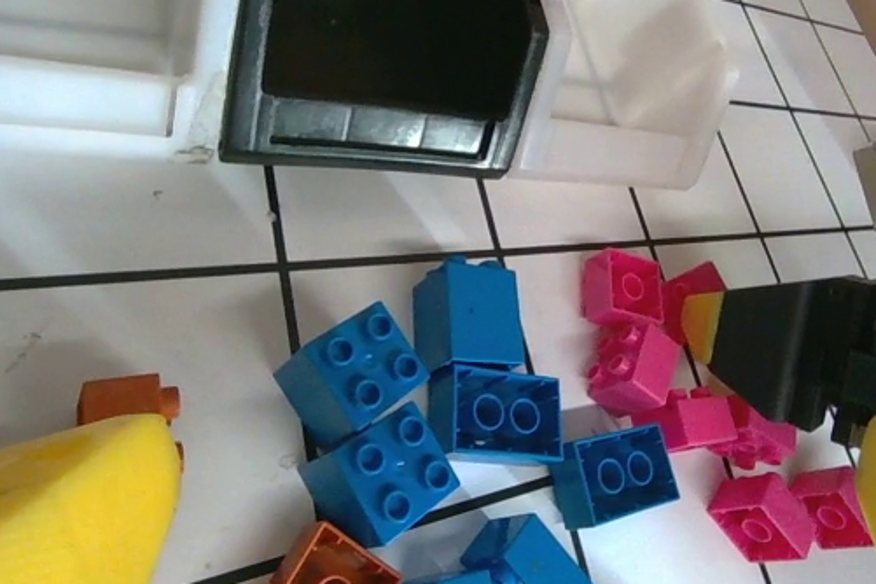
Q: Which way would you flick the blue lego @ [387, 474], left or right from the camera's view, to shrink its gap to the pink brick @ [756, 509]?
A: right
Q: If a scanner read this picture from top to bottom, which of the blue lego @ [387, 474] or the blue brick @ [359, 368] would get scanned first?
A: the blue brick
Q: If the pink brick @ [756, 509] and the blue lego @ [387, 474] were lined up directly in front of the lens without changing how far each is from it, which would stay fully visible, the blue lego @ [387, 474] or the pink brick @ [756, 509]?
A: the blue lego
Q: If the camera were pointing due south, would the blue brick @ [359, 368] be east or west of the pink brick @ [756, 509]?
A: east
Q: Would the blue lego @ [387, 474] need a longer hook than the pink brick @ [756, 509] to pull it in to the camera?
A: no
